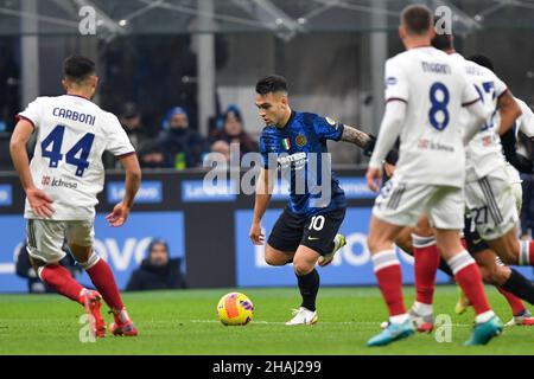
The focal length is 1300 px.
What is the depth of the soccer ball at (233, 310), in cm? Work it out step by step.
Edges: (216, 308), (254, 308)
Real size ≈ 32.5 cm
Size in the image = 254 − 216 = 38 px
Depth = focal length × real size / size in the image = 1300 × 32.5 / 38 = 1111.8 cm
